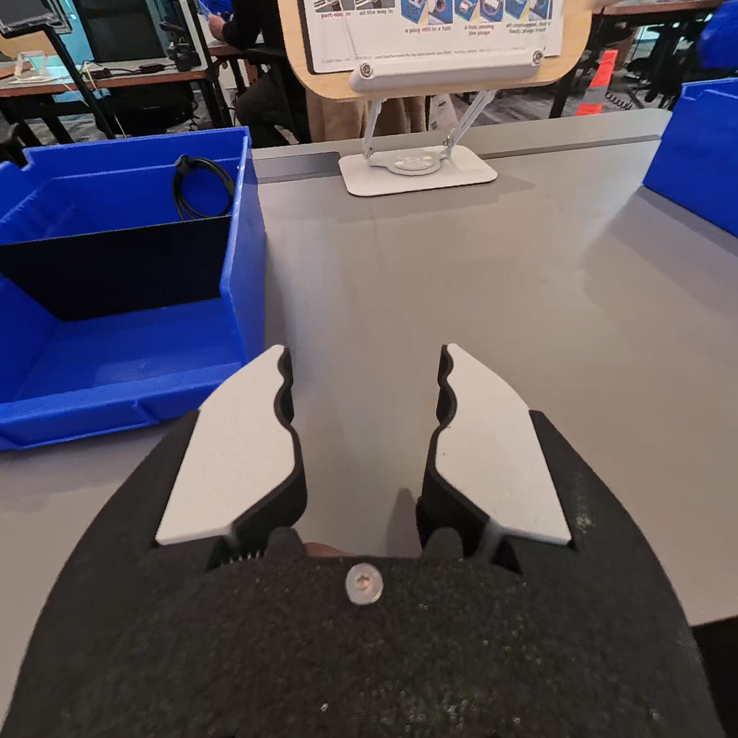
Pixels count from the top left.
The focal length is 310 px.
For this image, determine the depth of the grey table @ (459, 279). I need it in inches. No need to be exact.
12 inches.

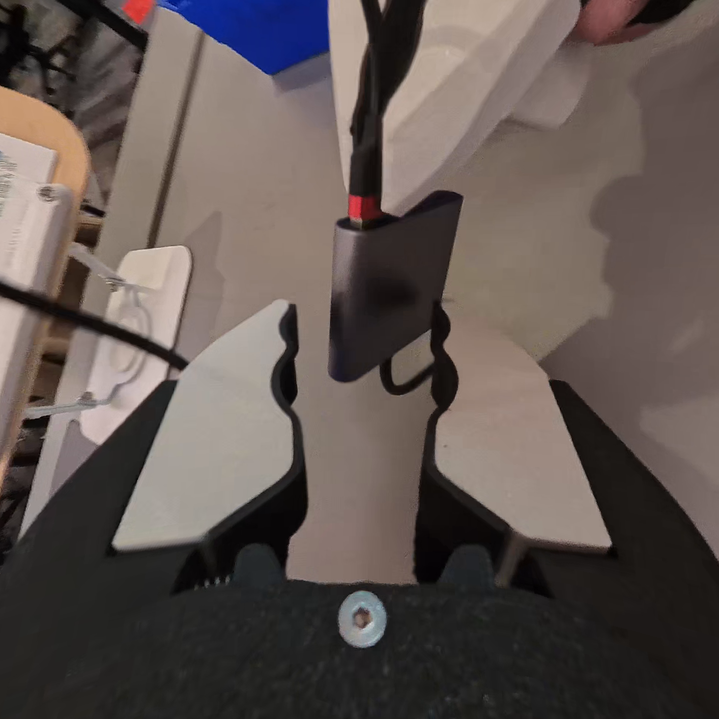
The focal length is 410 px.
For this image, determine the depth of the grey USB hub @ (385, 284). I need it in inches. No need to be exact.
5 inches.

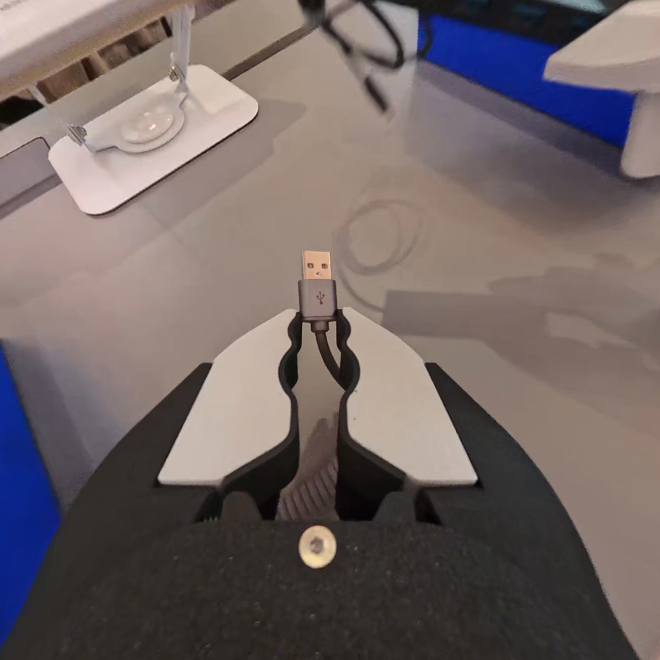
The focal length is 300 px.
For this image, determine the depth of the spot at (309, 238). I need it in inches. No need to be exact.
10 inches.

